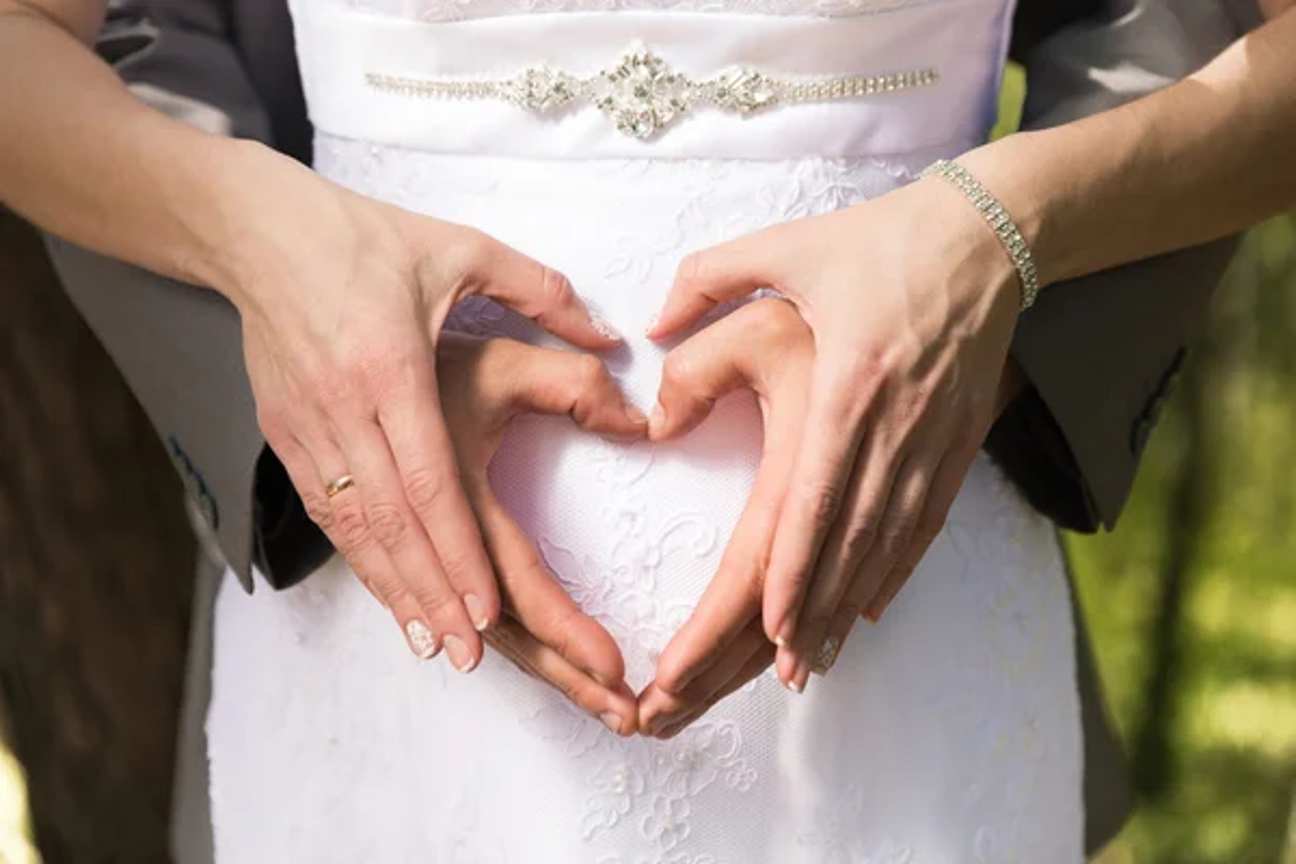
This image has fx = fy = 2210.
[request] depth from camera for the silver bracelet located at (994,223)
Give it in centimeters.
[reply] About 75 centimeters
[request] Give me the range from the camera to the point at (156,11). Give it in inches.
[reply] About 35 inches
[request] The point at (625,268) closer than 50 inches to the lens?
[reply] Yep
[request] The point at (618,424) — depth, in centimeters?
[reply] About 75 centimeters
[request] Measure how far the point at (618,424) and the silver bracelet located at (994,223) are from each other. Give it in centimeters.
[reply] About 14 centimeters
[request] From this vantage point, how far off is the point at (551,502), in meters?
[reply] About 0.76 meters
